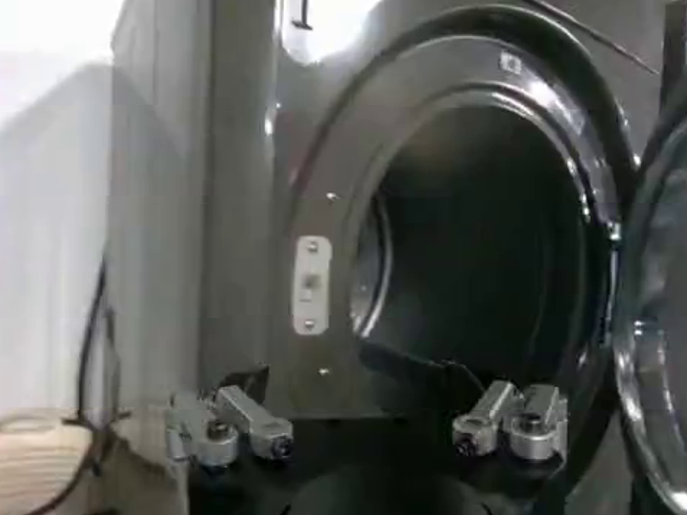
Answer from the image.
- Compared with pixel (x=94, y=387), is pixel (x=231, y=127) closer to the camera? True or false?
- True.
- From this vantage point, how far off is pixel (x=316, y=134) (centimeters)? No need to be exact.
- About 39 centimeters.
- Is the camera more than 70 centimeters away from pixel (x=215, y=194)? True or false?
- False.
- i need the depth for pixel (x=107, y=130)
I need it in centimeters. No need to be exact.
- About 96 centimeters.
- What's the camera depth reading for pixel (x=294, y=350) (centimeters)? No need to be exact.
- About 39 centimeters.
- What's the camera's distance to pixel (x=298, y=410) (centimeters)? No need to be exact.
- About 39 centimeters.
